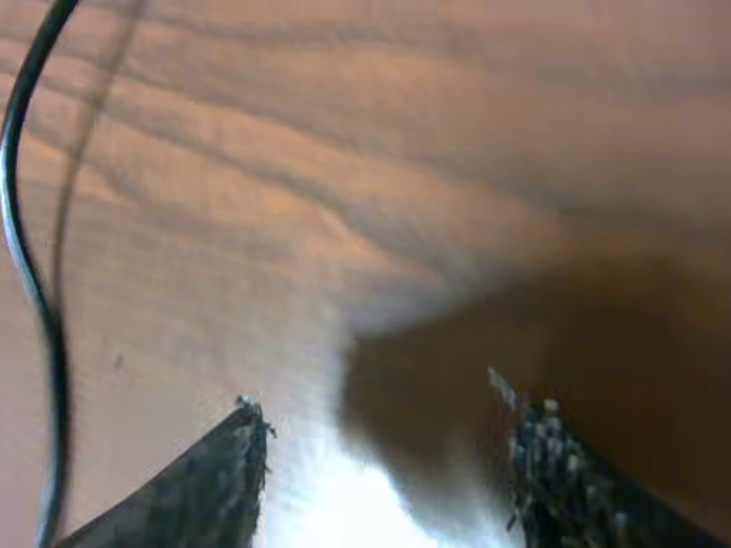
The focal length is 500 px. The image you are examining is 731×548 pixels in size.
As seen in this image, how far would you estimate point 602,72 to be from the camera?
93 mm

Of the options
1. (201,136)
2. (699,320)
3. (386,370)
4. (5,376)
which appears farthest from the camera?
(5,376)

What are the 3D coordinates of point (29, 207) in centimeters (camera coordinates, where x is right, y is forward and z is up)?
(-10.8, 16.3, 2.1)

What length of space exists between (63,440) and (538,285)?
0.472ft

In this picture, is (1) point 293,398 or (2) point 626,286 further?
(1) point 293,398

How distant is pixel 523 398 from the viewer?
0.316 feet

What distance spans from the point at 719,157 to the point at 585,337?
40mm

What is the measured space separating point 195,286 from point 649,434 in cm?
10.9

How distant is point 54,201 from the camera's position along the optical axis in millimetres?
158

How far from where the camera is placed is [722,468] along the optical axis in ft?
0.269

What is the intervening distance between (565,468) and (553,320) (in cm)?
3.1

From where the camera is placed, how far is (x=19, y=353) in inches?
6.33

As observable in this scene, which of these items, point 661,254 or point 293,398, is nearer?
point 661,254

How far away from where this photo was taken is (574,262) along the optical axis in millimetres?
94

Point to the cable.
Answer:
(26, 261)

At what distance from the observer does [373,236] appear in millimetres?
111

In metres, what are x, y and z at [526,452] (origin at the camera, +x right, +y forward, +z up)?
(0.028, 0.085, -0.031)

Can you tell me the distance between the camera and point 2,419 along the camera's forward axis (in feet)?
0.533
